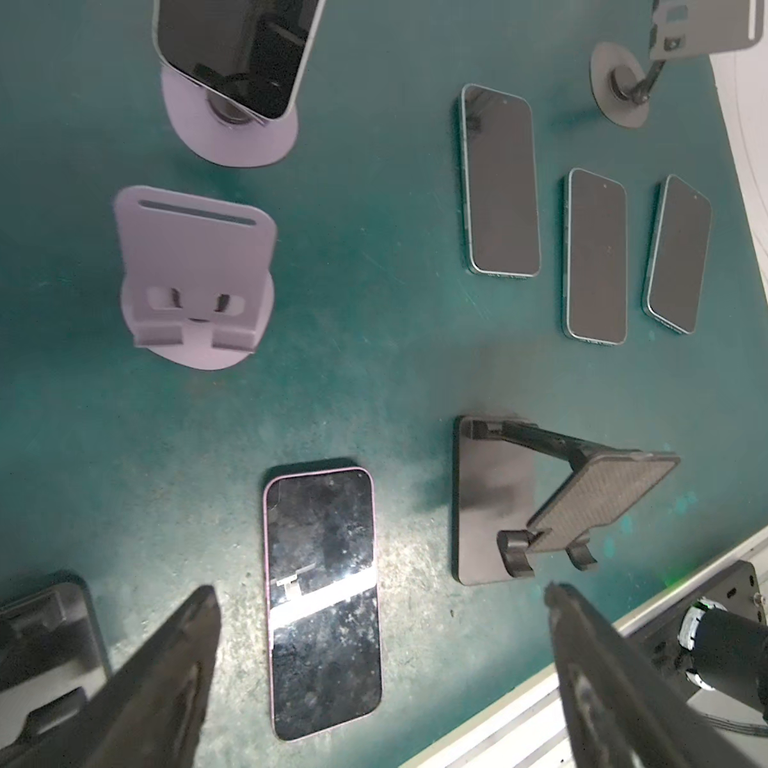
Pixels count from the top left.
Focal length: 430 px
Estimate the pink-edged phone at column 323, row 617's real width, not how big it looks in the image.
7.2 centimeters
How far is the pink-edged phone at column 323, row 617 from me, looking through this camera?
27.4 centimeters
